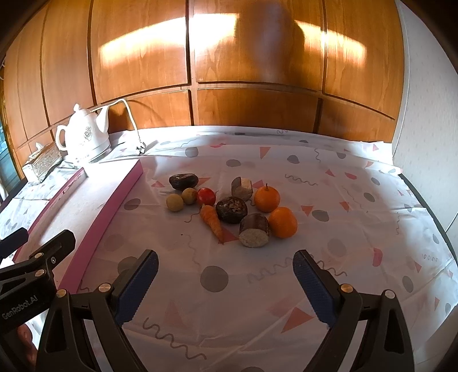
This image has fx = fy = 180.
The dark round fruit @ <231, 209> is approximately 4cm in width.
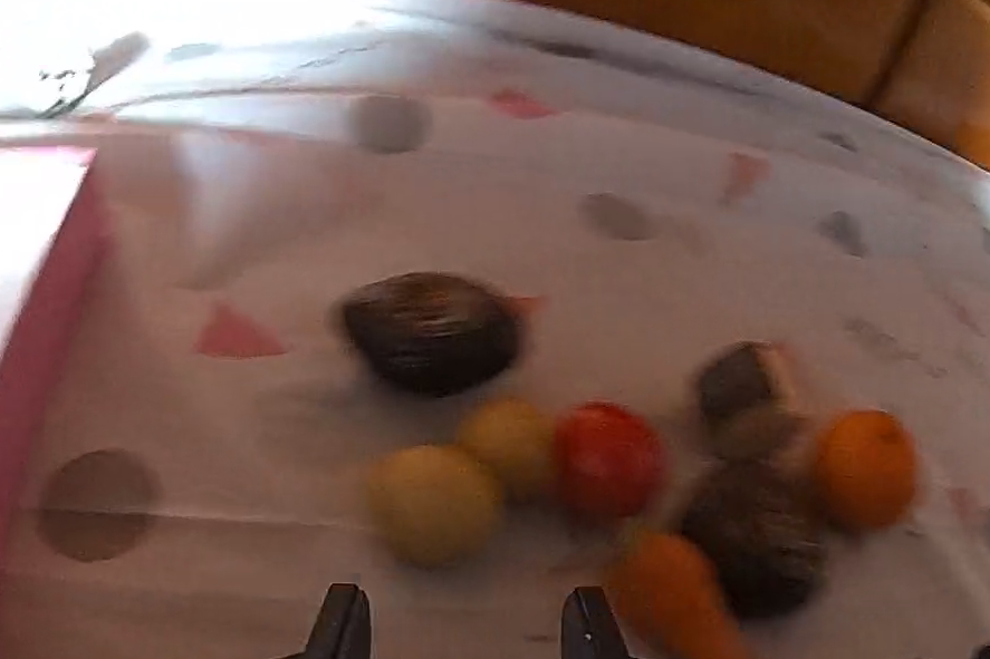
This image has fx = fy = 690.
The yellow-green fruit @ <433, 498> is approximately 3cm in width.
